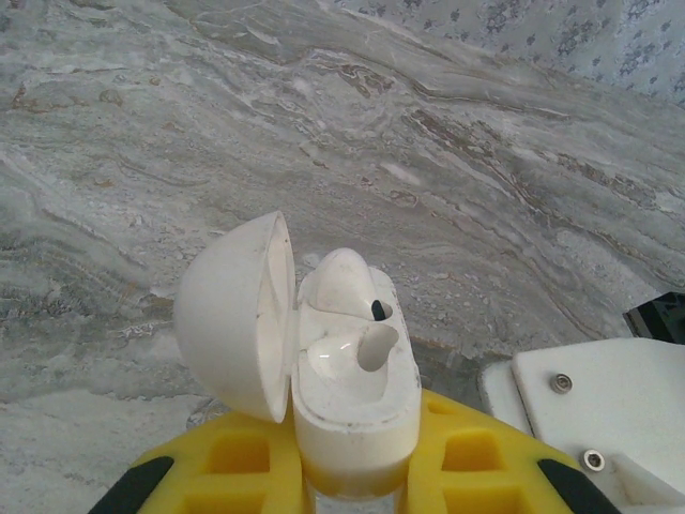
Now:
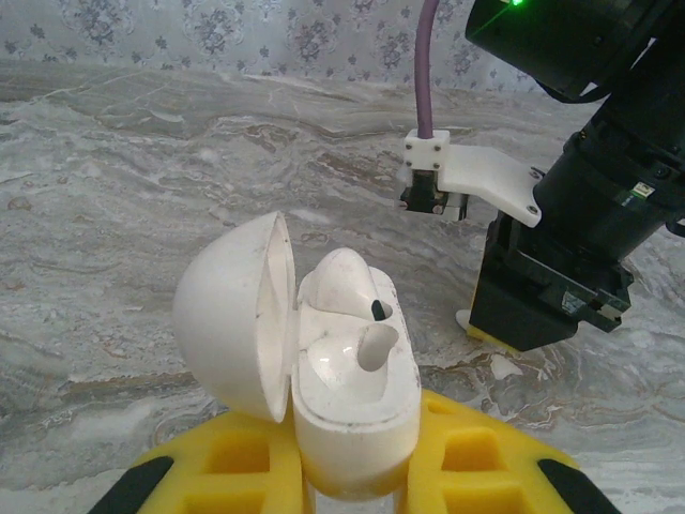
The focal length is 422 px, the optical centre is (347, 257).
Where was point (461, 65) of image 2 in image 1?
[566, 45]
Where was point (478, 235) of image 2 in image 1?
[566, 230]
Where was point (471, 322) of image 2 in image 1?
moved
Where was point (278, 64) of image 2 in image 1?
[377, 5]
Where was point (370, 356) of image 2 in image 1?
moved
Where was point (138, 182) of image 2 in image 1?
[230, 100]
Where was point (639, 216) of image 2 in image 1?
moved
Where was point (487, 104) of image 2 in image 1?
[585, 93]
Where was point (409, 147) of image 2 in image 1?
moved
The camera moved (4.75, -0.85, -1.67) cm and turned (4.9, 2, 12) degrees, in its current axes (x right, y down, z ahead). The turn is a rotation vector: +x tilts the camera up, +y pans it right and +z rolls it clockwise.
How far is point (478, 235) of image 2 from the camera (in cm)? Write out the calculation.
Same point in image 1: (566, 230)
Lens distortion: small
With the camera's turn undone = (566, 230) rotated by (-4.9, -2, -12) degrees = (540, 224)
Disparity in x = 540 - 478 = 62 px
Pixels from centre = 540 - 347 = 193 px
Depth = (focal length * move right - pixels from centre * move ahead) / disparity = (422 * 4.75 - 193 * (-1.67)) / 62 = (2004.5 - (-322.31)) / 62 = 2326.81 / 62 = 37.5 cm
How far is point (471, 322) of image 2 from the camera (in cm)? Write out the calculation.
Same point in image 1: it moved, so can't triangulate
Depth by eye: about 24.8 cm
